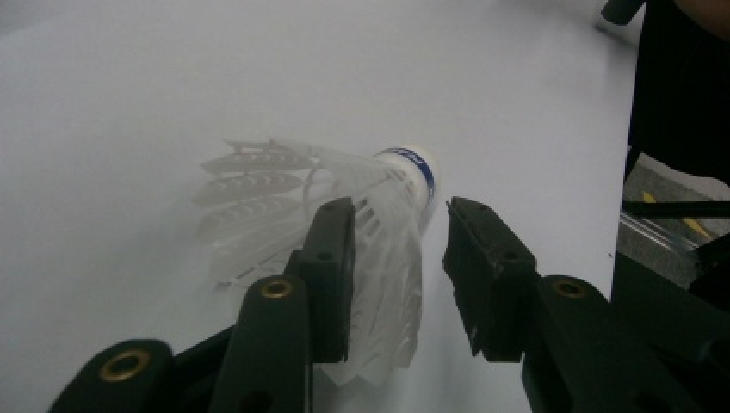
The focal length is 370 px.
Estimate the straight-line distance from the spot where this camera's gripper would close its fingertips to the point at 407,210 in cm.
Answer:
0.7

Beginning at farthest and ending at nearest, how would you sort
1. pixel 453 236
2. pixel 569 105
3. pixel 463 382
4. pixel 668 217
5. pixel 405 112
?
pixel 668 217
pixel 569 105
pixel 405 112
pixel 463 382
pixel 453 236

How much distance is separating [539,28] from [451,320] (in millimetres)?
259

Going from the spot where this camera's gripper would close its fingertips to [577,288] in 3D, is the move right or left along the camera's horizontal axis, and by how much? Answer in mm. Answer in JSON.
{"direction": "right", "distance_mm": 28}

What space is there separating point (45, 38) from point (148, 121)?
0.192ft

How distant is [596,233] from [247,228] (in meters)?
0.153

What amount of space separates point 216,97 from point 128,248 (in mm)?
73

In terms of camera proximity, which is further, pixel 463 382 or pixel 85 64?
pixel 85 64

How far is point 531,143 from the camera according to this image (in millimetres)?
195

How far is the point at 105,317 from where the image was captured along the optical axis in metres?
0.097

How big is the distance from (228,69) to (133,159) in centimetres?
6.2

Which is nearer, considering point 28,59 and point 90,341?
point 90,341

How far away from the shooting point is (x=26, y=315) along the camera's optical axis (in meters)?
0.093

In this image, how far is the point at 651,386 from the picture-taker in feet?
0.161

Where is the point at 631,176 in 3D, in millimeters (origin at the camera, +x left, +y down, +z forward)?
(-1026, -113, 1419)

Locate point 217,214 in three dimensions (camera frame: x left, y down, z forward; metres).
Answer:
(0.046, 0.003, 0.118)

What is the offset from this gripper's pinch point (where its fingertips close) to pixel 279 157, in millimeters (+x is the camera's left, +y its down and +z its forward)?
(39, -23, 15)

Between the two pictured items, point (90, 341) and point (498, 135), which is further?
point (498, 135)

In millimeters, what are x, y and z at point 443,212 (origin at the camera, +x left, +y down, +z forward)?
(-32, 3, 148)

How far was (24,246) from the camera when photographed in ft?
0.334

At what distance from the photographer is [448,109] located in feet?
0.630

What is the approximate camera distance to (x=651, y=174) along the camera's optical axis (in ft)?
4.796

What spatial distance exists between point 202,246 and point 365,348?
0.060m

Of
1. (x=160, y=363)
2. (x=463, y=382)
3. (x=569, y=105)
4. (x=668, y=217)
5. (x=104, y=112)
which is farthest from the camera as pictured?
(x=668, y=217)

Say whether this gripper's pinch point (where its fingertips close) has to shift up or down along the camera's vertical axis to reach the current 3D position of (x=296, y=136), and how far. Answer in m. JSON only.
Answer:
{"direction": "up", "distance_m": 0.035}

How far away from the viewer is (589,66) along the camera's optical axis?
0.270m

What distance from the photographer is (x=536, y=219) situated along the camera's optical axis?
16.3 centimetres
